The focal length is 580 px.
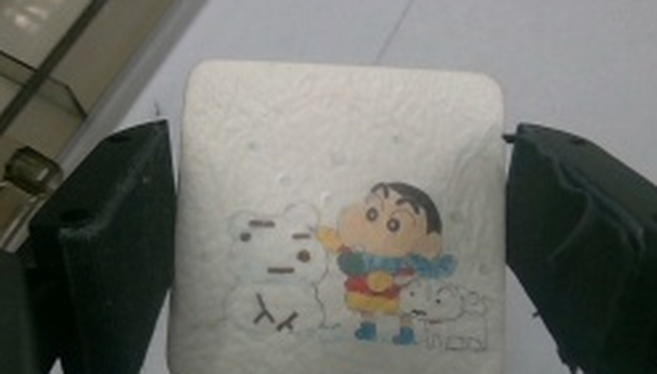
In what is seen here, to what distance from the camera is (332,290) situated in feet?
0.291

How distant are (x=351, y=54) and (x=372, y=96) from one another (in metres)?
0.085

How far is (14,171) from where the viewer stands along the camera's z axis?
0.136 m

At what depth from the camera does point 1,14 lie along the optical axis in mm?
171

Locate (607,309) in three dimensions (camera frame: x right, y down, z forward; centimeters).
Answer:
(3.5, 1.5, 7.2)

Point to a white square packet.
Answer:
[340, 232]

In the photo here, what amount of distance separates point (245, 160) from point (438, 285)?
0.119ft

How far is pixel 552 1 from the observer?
189 millimetres

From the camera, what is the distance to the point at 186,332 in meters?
0.087

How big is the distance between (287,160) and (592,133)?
11.5 cm

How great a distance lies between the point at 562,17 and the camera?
7.35 inches

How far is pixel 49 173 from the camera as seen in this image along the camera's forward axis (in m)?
0.139

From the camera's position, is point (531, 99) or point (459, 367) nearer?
point (459, 367)

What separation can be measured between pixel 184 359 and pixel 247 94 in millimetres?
43

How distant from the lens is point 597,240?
0.075 m

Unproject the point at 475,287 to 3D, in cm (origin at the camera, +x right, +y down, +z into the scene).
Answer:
(2.3, 1.6, 9.1)

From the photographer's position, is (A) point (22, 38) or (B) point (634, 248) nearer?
(B) point (634, 248)

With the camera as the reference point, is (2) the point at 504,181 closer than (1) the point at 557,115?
Yes
